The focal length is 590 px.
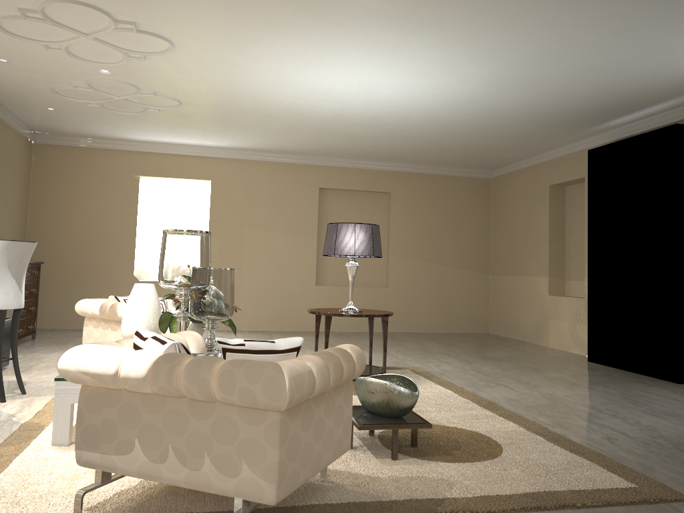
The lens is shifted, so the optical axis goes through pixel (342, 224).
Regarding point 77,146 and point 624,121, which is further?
point 77,146

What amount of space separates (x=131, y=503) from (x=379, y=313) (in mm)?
2687

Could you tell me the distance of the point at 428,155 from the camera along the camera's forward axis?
25.4ft

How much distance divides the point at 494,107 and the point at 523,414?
293 cm

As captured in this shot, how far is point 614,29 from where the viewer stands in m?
3.65

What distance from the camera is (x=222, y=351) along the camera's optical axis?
1.82m

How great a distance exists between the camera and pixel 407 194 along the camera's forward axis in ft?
27.5

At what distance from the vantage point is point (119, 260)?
7442mm

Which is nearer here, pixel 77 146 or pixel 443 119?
pixel 443 119

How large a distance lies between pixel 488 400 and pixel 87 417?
8.70 ft

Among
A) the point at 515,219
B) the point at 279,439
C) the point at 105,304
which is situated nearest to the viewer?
the point at 279,439

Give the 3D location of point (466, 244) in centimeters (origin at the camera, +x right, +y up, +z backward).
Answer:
(180, -28, -853)

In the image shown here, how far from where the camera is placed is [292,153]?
7.95m

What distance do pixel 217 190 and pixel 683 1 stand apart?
578 cm

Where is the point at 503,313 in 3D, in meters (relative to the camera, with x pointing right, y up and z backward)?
(2.23, -1.22, -8.14)

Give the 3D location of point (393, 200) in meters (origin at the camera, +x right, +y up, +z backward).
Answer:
(0.73, 0.34, -8.32)

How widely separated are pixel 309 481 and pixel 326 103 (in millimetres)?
3881

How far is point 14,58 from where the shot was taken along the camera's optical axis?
458 cm

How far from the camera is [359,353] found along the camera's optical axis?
2154 mm

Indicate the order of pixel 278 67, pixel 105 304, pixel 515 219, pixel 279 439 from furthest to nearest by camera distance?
pixel 515 219
pixel 278 67
pixel 105 304
pixel 279 439

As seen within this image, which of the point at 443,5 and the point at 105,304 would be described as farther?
the point at 105,304

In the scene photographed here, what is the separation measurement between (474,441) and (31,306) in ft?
16.2

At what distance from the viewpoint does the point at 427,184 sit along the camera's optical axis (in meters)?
8.45
